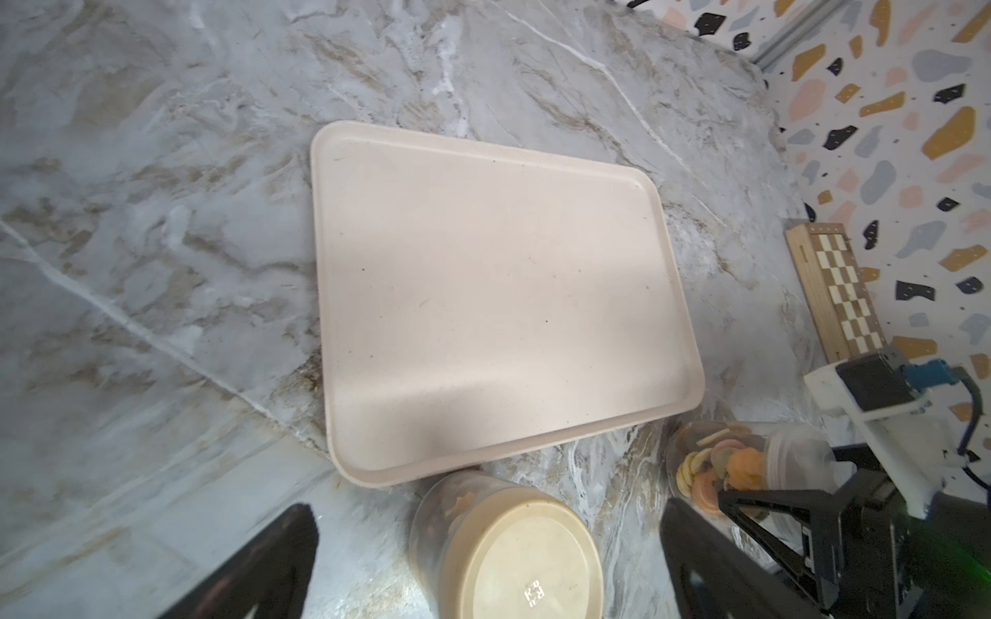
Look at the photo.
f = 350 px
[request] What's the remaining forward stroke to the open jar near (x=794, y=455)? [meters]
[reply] Around 0.130 meters to go.
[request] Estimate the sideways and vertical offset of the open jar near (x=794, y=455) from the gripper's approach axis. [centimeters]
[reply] You'd move 23.3 centimeters to the right and 11.6 centimeters down.
